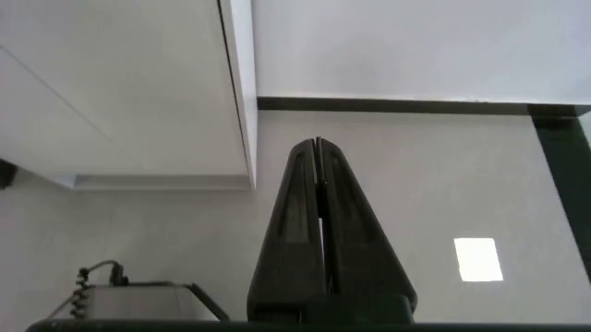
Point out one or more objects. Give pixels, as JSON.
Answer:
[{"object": "floor", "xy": [443, 184]}]

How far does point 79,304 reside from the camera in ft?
2.166
